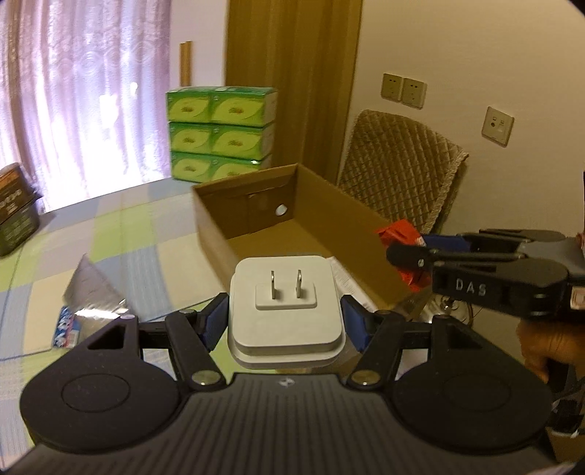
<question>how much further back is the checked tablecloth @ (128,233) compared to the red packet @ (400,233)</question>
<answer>0.292 m</answer>
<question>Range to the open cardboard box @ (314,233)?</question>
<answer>0.538 m</answer>
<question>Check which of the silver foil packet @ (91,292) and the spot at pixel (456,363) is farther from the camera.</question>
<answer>the silver foil packet @ (91,292)</answer>
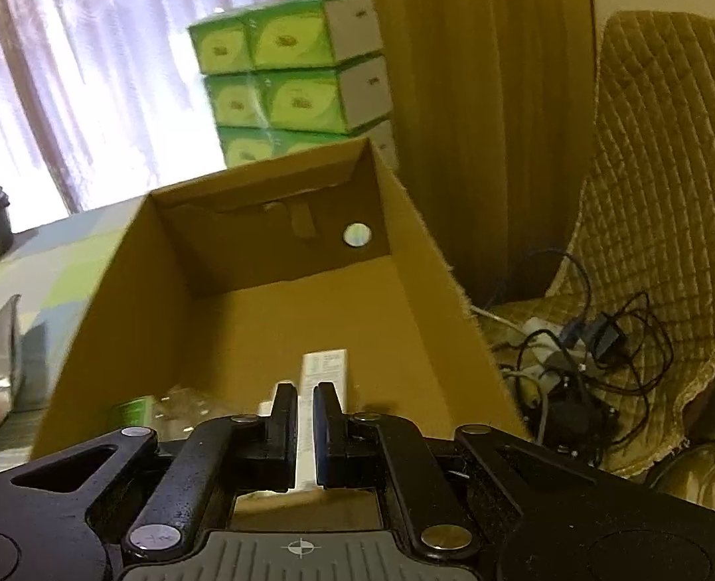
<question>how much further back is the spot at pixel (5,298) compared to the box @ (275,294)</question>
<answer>0.092 m</answer>
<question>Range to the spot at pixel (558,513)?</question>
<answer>0.061 m</answer>
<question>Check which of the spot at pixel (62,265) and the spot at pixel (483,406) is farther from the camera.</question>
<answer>the spot at pixel (62,265)</answer>
